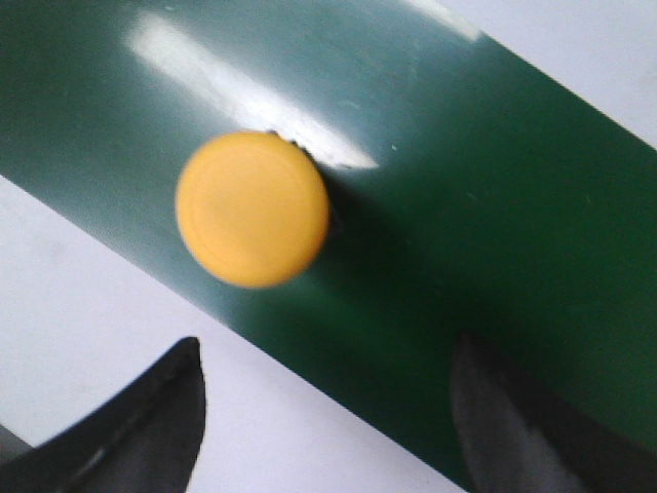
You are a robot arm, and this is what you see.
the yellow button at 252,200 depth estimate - 12.2cm.
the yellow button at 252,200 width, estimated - 3.8cm.
